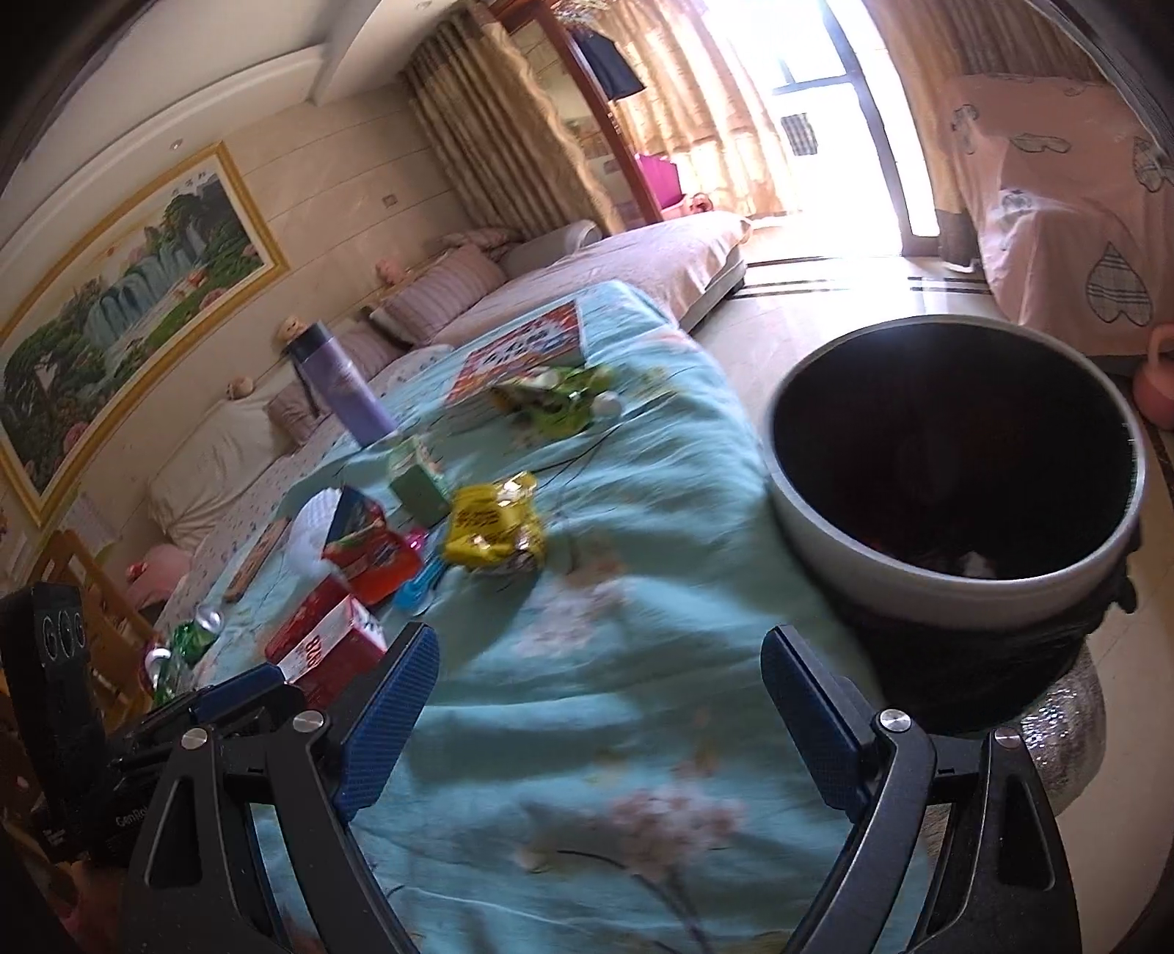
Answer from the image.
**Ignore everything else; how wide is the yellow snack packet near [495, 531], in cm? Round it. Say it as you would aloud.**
five centimetres

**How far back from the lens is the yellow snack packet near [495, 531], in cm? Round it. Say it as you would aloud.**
twenty-three centimetres

